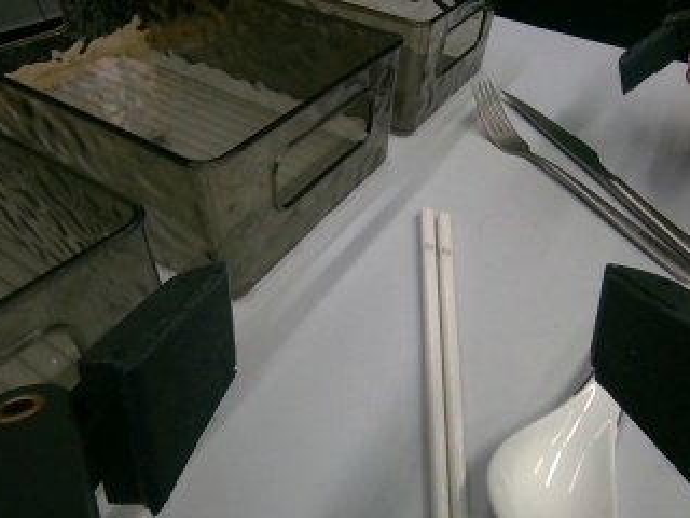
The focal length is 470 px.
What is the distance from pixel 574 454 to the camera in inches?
6.86

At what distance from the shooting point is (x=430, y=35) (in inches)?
10.95

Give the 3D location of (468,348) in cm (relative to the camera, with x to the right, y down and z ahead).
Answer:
(5.6, 4.0, 20.8)

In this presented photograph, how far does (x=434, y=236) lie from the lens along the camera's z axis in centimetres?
25.4

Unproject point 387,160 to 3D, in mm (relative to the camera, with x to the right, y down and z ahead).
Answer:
(28, -64, 303)

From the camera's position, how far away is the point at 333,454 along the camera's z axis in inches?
6.86

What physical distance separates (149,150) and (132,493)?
0.131 meters

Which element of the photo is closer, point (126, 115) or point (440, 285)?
point (440, 285)

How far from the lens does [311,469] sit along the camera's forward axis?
0.171 m

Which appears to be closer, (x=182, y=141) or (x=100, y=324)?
(x=100, y=324)

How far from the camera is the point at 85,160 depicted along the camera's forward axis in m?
0.205

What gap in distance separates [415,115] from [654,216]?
0.163 m

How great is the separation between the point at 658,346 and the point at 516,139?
0.278 metres

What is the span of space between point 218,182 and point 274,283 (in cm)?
7.1

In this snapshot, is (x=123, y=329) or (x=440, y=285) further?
(x=440, y=285)

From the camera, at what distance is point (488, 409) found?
18.8cm

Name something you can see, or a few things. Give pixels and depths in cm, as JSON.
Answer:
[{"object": "white ceramic spoon", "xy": [559, 462], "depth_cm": 17.2}, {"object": "steel fork", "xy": [574, 184], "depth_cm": 28.6}]

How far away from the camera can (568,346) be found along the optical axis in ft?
0.688
